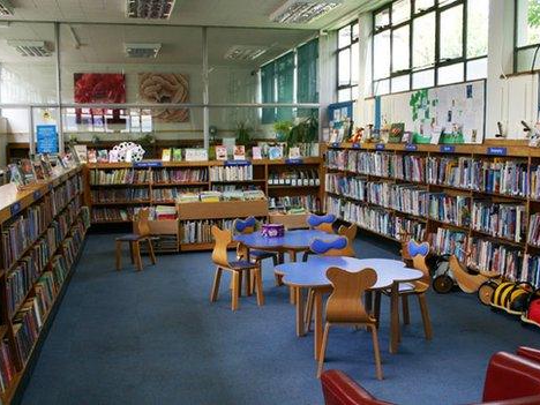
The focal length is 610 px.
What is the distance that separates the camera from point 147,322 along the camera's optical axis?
609cm

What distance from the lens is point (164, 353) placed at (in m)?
5.19

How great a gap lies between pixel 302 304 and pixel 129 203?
6724 mm

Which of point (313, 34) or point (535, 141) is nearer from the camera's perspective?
point (535, 141)

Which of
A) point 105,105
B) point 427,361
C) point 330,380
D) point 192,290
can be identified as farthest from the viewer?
point 105,105

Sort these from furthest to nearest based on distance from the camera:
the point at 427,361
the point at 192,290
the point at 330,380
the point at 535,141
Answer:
the point at 192,290, the point at 535,141, the point at 427,361, the point at 330,380

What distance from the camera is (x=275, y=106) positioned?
1250 centimetres

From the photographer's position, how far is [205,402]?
13.8ft

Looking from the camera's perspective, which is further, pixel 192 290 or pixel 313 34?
pixel 313 34

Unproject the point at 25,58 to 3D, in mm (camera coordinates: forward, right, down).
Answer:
(13674, -5341, -3162)

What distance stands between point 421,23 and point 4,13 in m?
6.66

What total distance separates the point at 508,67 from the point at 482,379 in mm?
3808

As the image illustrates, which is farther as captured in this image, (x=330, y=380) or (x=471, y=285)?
(x=471, y=285)

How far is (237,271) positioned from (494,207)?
2.90m

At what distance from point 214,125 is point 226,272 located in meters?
4.99

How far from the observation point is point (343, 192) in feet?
35.7

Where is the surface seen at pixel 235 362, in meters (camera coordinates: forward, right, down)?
(4.93, -0.27, 1.29)

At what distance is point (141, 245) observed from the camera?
9552mm

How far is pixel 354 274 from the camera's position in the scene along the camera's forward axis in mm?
4559

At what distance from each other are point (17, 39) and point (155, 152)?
345 cm

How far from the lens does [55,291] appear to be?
248 inches

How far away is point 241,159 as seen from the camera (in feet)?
37.2

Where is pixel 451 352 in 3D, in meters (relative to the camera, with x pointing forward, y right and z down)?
(5.07, 1.53, 1.26)
